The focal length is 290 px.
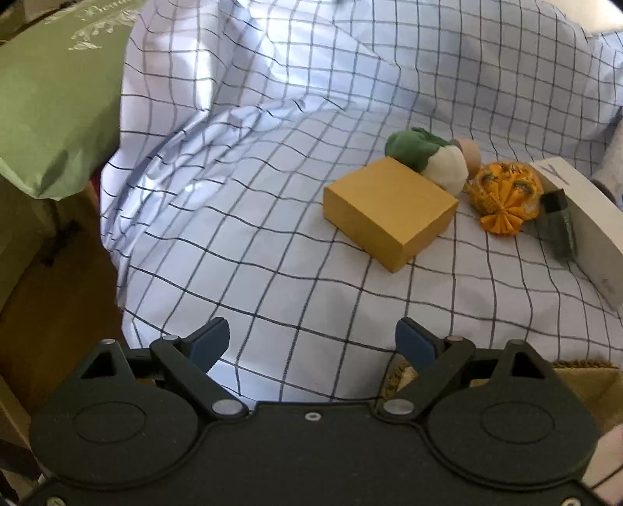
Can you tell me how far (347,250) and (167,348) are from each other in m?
0.167

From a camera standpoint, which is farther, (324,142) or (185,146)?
(324,142)

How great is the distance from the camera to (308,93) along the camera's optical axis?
0.411 m

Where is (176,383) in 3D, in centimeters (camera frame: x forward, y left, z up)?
(6.8, 3.8, -3.6)

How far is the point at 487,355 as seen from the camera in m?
0.079

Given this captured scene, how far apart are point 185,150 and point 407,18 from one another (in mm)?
359

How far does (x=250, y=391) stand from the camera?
189 millimetres

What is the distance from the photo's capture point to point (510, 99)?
0.331 meters

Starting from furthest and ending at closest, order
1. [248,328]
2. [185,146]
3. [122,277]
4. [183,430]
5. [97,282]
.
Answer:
[97,282]
[185,146]
[122,277]
[248,328]
[183,430]

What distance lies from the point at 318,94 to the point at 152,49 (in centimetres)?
26.5

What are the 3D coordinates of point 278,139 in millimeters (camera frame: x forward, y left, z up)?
(329, 43, 138)

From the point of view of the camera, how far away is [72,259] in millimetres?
1041

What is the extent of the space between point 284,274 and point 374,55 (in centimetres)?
34.8

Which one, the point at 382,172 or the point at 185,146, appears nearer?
the point at 382,172

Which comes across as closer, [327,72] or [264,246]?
[264,246]

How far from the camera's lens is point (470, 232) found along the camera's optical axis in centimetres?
24.0

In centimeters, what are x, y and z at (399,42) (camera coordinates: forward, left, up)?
(33.2, -12.5, 31.3)

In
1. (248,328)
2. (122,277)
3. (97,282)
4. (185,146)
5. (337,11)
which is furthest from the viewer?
(97,282)

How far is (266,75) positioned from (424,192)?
12.86 inches

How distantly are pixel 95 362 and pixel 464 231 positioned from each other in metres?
0.276

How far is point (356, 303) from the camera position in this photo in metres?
0.194

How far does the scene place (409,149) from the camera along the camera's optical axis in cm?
25.1

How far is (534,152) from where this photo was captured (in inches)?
13.79
